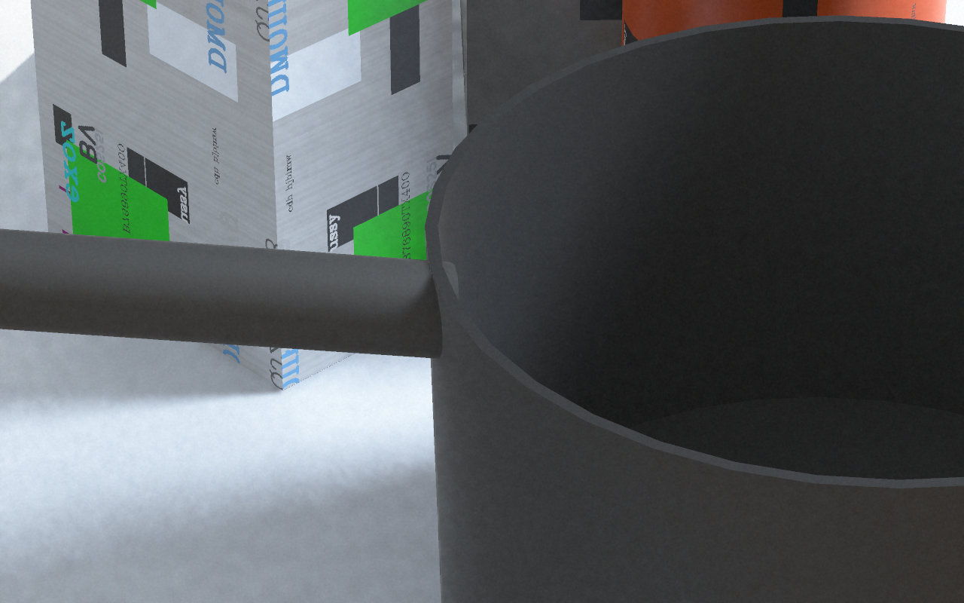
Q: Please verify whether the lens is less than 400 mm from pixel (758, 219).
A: no
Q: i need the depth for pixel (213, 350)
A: roughly 1016 mm
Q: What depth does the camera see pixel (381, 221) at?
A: roughly 1000 mm
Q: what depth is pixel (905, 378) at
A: roughly 983 mm
